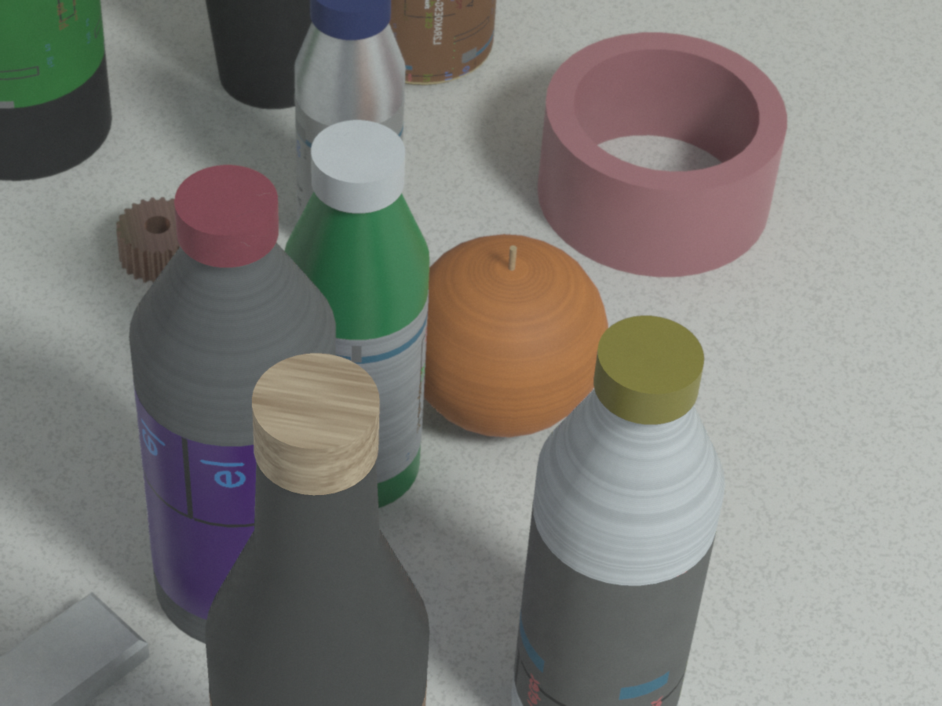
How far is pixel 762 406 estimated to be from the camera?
2.648 feet

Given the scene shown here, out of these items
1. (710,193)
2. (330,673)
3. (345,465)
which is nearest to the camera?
(345,465)

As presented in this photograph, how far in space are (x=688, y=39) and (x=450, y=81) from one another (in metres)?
0.11

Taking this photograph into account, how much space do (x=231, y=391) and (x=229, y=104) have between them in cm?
31.4

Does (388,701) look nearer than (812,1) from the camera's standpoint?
Yes

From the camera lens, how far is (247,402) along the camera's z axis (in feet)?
2.06

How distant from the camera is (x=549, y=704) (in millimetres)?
675

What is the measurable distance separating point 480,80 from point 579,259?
11.9 centimetres

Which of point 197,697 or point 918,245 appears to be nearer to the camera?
point 197,697

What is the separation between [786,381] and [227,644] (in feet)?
1.11

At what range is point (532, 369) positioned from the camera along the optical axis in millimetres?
743

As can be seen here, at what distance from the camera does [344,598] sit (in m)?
0.52

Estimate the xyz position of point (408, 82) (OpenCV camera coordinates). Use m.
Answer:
(-0.028, -0.119, 0.921)

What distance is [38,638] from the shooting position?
0.70 metres

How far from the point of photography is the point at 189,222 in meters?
0.60

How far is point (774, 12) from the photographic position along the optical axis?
3.200 feet

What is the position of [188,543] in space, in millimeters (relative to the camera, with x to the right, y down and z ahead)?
(-92, 62, 681)
